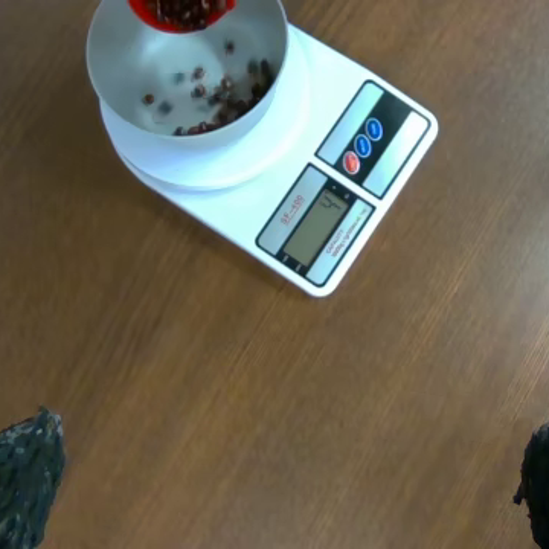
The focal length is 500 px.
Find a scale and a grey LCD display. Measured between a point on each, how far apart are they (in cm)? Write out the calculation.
Scale: at (295, 189), depth ≈ 33.6 cm
Grey LCD display: at (328, 208), depth ≈ 33.6 cm
Gap in the image plane ≈ 2.6 cm
Depth gap = 33.6 − 33.6 = 0.0 cm
Distance = √(gap in the image plane² + depth gap²) = √(2.6² + 0.0²) = 2.6 cm
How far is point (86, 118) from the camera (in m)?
0.376
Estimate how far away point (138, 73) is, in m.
0.330
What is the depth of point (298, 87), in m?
0.335
